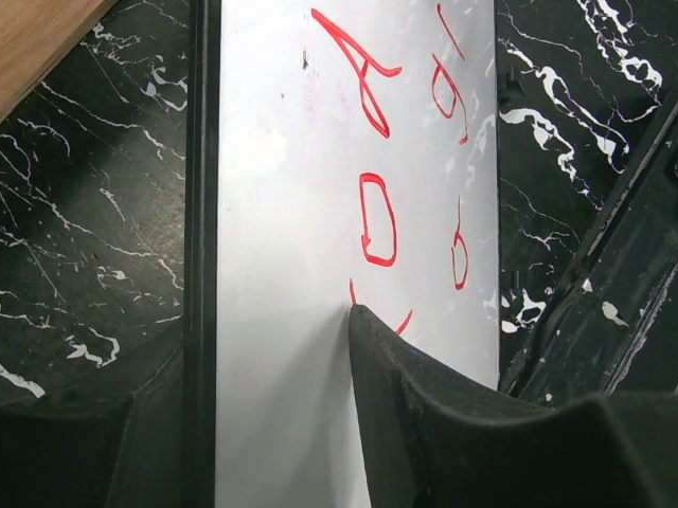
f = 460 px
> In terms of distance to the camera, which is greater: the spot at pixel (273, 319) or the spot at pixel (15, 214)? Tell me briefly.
The spot at pixel (15, 214) is further away.
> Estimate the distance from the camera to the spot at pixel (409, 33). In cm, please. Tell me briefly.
The depth is 20.0 centimeters.
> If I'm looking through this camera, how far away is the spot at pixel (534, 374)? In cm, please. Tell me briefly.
The camera is 37.8 centimeters from the spot at pixel (534, 374).
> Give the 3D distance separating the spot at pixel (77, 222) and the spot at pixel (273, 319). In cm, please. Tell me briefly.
They're about 23.7 centimeters apart.
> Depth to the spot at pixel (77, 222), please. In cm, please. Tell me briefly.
Somewhere near 28.8 centimeters.
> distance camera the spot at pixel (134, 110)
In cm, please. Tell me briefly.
Around 30.1 centimeters.
